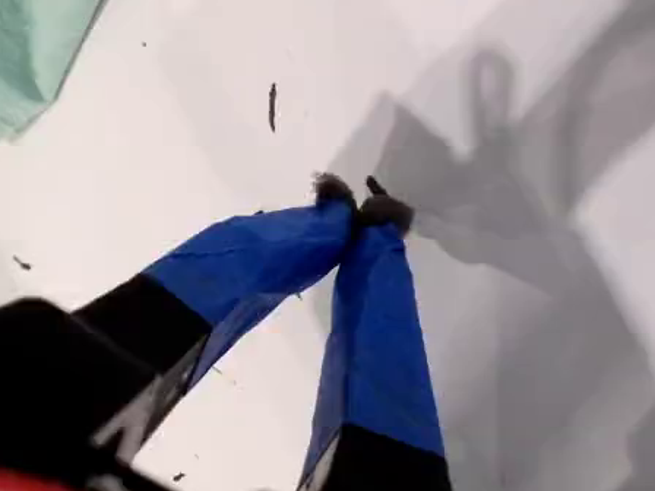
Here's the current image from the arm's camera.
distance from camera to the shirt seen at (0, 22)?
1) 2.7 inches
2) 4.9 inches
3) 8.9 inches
3

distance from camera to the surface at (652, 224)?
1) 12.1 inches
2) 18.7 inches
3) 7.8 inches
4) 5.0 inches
4

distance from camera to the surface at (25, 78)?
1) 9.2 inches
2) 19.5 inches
1

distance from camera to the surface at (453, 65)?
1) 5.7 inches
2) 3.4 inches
1

